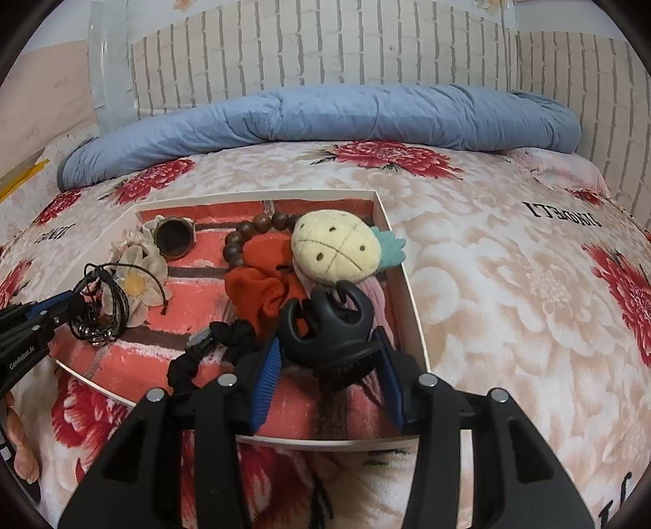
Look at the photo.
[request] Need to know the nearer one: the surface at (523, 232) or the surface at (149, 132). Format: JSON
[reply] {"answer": "surface at (523, 232)"}
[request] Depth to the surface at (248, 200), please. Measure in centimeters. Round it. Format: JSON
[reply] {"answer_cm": 27}
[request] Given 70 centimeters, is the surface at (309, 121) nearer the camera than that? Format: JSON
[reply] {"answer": true}
